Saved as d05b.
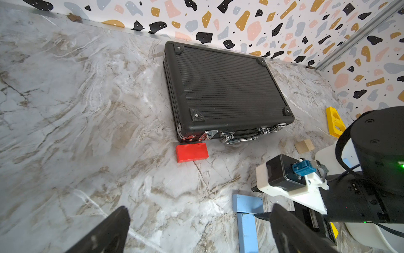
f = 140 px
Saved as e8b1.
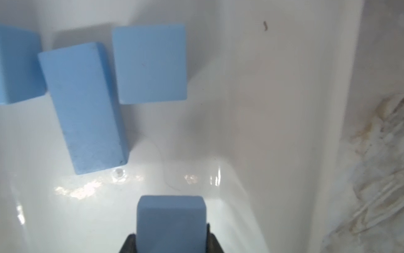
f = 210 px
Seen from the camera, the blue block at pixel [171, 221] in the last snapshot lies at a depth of 0.081 m.
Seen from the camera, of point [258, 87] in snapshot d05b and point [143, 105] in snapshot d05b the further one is point [258, 87] in snapshot d05b.
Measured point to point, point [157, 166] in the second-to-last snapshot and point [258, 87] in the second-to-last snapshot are 0.293 m apart.
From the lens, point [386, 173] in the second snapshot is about 0.172 m away.
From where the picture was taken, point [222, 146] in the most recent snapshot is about 0.133 m away.
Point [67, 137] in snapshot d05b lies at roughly 0.224 m from the camera.
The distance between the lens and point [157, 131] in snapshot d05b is 0.280 m.
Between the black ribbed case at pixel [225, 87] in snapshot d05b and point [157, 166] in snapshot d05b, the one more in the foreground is point [157, 166] in snapshot d05b.
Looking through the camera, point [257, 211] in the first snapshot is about 0.272 m away.
